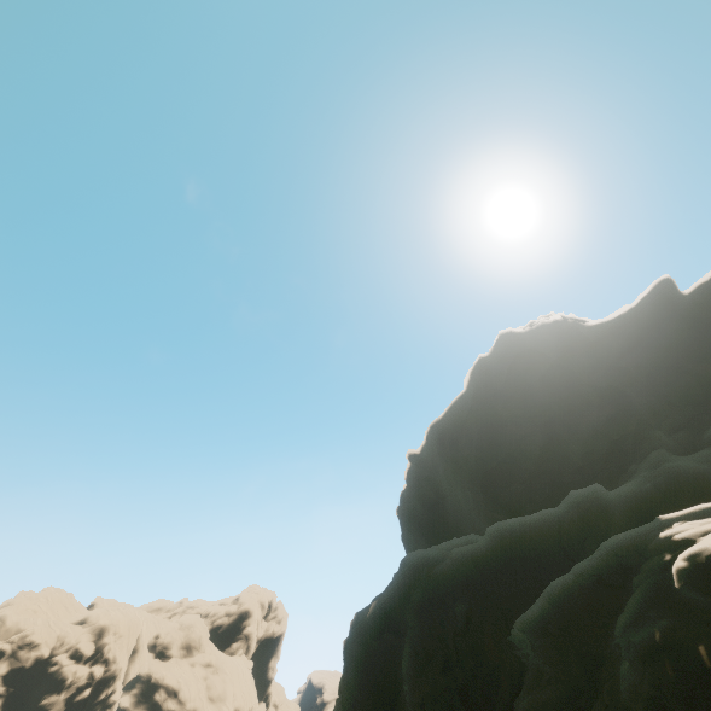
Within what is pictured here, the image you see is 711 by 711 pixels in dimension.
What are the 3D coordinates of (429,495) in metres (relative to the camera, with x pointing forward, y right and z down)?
(50.24, 9.61, 18.23)

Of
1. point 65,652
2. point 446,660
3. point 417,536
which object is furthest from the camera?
point 65,652

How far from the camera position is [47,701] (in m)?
60.4

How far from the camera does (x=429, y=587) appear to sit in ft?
76.1

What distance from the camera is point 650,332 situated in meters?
37.7

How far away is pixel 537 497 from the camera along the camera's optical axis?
35.5 meters

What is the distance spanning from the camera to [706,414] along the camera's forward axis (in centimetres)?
3250

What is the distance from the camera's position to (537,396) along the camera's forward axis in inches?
1496

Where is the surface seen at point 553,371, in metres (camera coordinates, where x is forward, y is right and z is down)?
(38.83, 20.13, 1.62)

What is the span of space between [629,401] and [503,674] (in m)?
27.6

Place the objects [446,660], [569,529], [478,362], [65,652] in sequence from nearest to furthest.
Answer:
[446,660] < [569,529] < [478,362] < [65,652]

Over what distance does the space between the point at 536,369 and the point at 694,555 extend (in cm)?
2983

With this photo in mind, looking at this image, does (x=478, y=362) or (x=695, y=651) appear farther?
(x=478, y=362)

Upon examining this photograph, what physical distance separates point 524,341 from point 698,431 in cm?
1706

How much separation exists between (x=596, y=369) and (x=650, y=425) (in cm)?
716

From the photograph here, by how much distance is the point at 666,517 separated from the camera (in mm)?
14616

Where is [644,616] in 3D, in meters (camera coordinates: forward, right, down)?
(12.11, 9.11, 8.24)

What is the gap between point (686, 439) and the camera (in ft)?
100

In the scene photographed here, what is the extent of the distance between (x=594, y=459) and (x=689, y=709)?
28.9 metres

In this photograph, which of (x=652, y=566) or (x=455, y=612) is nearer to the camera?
(x=652, y=566)

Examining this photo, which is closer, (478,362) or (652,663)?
(652,663)

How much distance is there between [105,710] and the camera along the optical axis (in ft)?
212

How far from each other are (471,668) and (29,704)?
78.8 meters
